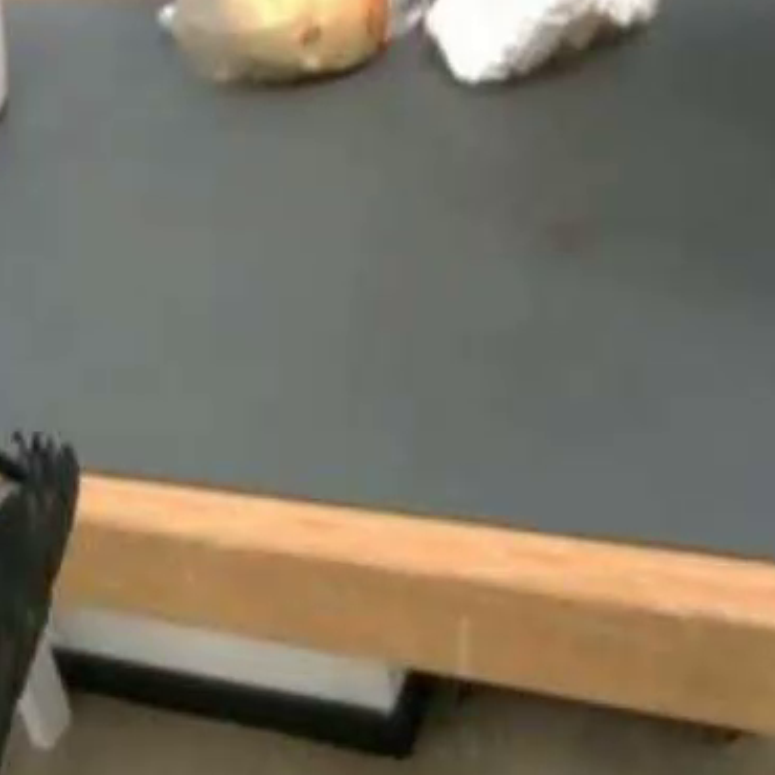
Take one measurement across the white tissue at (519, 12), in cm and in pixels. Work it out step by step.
True span ≈ 9.1 cm
Edges: (433, 4), (639, 25)
Apparent span = sqrt((639 - 433)^2 + (25 - 4)^2) = 207 px
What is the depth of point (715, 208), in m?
0.323
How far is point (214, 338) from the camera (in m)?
0.299
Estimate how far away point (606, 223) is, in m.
0.324
